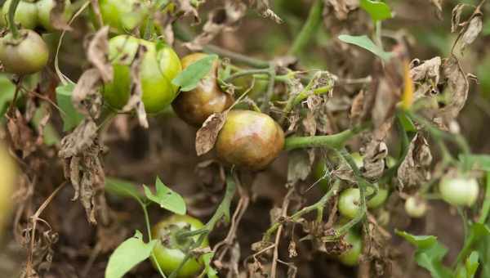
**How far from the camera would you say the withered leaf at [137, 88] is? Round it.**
That's 71 centimetres.

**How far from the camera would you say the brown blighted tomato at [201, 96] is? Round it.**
That's 80 centimetres.

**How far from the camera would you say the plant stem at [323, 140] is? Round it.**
That's 81 centimetres.

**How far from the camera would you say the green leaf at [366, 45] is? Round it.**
That's 76 centimetres.

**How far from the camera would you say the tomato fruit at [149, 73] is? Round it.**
That's 74 centimetres.

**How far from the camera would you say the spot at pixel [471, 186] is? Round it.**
That's 89 centimetres.

